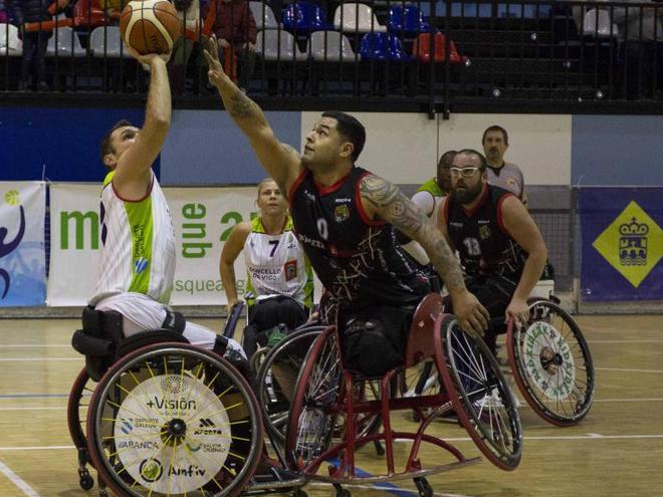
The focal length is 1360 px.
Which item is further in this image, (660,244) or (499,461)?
(660,244)

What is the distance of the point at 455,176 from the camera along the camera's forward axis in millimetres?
8687

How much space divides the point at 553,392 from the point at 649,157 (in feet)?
30.9

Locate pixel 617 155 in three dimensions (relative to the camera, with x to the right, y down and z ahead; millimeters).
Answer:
(3642, -1191, 17459)

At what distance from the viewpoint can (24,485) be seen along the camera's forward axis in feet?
21.5

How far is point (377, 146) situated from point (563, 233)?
251 cm

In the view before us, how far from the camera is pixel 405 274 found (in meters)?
6.49

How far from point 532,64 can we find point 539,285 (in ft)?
25.8

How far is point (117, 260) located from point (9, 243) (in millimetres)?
8595

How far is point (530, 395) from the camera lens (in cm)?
843

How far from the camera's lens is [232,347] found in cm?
599

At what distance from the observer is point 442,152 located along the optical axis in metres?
16.7

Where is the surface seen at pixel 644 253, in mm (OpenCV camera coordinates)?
(3568, 57, 15629)

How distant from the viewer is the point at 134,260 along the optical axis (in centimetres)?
601

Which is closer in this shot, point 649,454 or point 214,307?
point 649,454

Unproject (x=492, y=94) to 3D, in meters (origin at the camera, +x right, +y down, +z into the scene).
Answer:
(2.05, -1.96, 17.42)

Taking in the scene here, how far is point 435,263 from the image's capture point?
6.25 metres

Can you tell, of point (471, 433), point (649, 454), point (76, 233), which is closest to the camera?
point (471, 433)

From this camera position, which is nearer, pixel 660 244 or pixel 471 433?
pixel 471 433

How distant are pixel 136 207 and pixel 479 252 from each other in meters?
3.39

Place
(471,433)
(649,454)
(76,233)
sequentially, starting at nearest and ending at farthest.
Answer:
1. (471,433)
2. (649,454)
3. (76,233)

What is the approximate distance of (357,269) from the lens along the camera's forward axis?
637cm

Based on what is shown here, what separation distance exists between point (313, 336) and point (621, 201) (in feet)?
29.6
